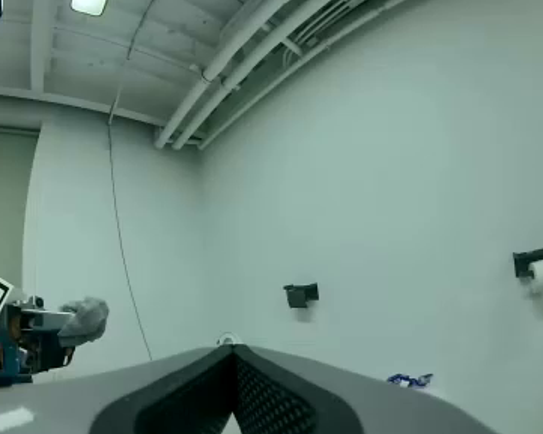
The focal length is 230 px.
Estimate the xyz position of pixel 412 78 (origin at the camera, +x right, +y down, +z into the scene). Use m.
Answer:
(0.742, -0.717, 1.018)

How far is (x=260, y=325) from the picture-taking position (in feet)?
5.042

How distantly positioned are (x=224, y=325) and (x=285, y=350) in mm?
659

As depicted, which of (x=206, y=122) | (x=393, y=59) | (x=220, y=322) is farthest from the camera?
(x=206, y=122)

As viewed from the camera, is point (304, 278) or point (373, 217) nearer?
point (373, 217)

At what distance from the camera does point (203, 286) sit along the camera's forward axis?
1.963 meters

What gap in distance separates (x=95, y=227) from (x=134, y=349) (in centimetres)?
100.3

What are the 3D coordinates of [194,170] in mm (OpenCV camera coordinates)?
(-800, -504, 2294)

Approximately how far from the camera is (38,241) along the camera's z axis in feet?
3.620

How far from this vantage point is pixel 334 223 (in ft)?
4.153

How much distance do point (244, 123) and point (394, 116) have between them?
1207 millimetres

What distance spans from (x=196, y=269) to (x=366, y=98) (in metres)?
1.849

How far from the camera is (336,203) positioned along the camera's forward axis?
1273 millimetres

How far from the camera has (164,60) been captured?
153.0 cm

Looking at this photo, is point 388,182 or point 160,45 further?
point 160,45

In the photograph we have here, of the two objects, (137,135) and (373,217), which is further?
(137,135)

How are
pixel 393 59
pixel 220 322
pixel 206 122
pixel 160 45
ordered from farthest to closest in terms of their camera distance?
pixel 206 122, pixel 220 322, pixel 160 45, pixel 393 59

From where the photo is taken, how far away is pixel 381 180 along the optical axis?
1118 millimetres

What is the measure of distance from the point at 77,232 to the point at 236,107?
167.6 centimetres

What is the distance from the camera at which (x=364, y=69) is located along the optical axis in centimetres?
120.0

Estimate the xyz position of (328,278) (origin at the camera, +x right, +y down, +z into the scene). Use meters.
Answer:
(0.328, 0.344, 1.252)

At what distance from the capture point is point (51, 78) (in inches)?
47.13

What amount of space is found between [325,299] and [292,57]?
1.603m
